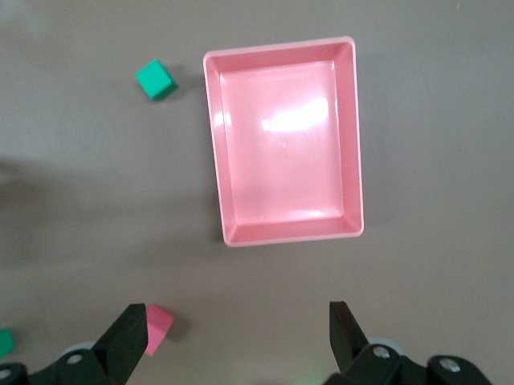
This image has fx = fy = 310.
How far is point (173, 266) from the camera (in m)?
0.655
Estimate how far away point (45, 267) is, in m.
0.665
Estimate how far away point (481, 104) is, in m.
0.581
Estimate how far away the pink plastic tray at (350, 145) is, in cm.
51.7
